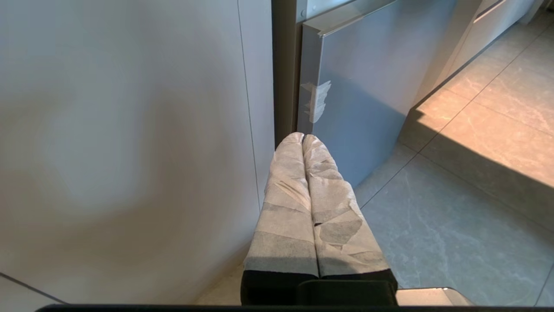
How far does the spot at (x=40, y=292) lie from the point of view of this shot (centimetres)? No need to be exact. Leave out the unit.
=> 45
Checking: how far is the spot at (x=227, y=208) from the spot at (x=40, y=292) (centimetres)? No need to be exact. Leave out the unit.
=> 37
Distance of the spot at (x=474, y=172) from the lens (centimetres)? No need to be exact. Leave out the unit.
=> 125
Guess how far the spot at (x=151, y=170) is from the lens. (in centimetres) No need to be exact. Leave out the unit.
=> 47
Along the viewing direction, how far away is the spot at (x=227, y=208) (centimetres)? No need to be exact. Leave out the unit.
=> 72
what is distance of the spot at (x=423, y=219) to the camera
(in centimetres) No need to be exact. Leave out the unit.
=> 111
From where this photo was taken, how far away is the spot at (x=384, y=203) (centimetres)? No need to be exact. Leave out the unit.
=> 116
Checking: how far is the spot at (x=427, y=79) from my camera right now (centimetres)? No need to be exact. Leave out the unit.
=> 129
